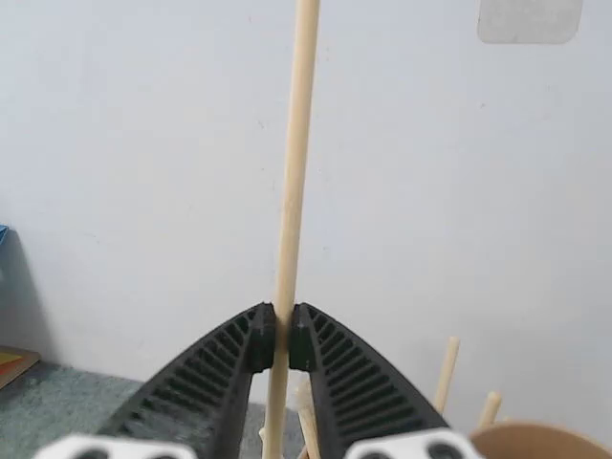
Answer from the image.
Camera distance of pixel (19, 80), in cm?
The depth is 36.3 centimetres.
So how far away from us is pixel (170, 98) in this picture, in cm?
Roughly 33.0 centimetres from the viewpoint.
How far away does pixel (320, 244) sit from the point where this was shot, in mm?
The depth is 358 millimetres.
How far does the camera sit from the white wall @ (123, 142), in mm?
363 millimetres or so.
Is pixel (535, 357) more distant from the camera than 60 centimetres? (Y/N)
N
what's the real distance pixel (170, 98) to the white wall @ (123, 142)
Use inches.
About 2.6 inches.
